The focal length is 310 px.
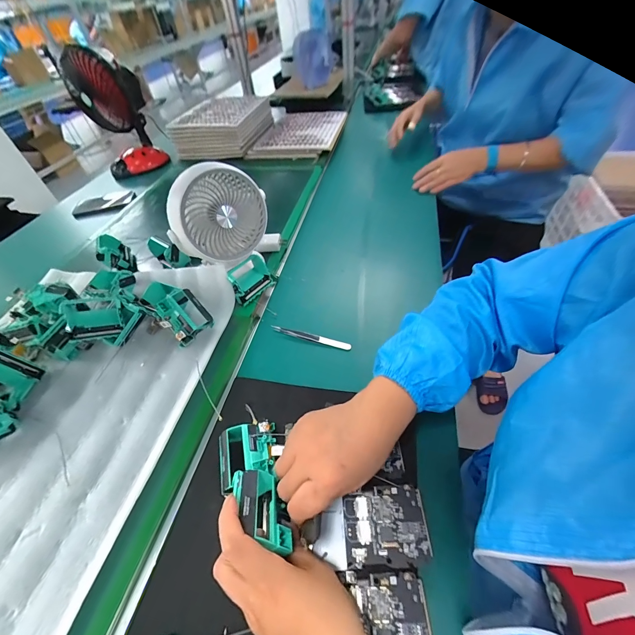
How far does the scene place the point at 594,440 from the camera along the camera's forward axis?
193 mm

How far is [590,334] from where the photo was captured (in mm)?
215

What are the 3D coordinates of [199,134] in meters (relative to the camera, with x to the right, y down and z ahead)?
(-0.365, -0.565, 0.949)

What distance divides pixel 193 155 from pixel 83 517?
1033 millimetres

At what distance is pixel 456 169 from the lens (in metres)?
0.776

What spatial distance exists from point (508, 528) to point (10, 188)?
2.140 metres

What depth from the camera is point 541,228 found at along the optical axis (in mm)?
1013

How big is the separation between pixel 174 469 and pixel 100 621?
13.2 cm

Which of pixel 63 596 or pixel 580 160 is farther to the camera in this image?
pixel 580 160

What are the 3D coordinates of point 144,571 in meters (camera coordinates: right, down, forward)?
(-0.174, 0.255, 0.309)

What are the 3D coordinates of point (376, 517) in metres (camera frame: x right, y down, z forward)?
(0.057, 0.196, 0.300)

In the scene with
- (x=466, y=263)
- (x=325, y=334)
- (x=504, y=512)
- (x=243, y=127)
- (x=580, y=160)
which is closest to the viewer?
(x=504, y=512)

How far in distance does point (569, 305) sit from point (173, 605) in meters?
0.442

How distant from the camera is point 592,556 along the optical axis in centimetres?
18.5

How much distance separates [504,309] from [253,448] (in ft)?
0.981

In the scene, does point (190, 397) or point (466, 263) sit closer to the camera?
point (190, 397)

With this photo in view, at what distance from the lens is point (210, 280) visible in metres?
0.514

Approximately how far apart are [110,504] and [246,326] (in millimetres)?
272

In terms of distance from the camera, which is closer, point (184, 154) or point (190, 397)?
point (190, 397)

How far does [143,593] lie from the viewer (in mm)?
293

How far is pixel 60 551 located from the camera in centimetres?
30.7

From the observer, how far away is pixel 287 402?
398 millimetres

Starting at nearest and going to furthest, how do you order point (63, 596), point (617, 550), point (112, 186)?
point (617, 550), point (63, 596), point (112, 186)
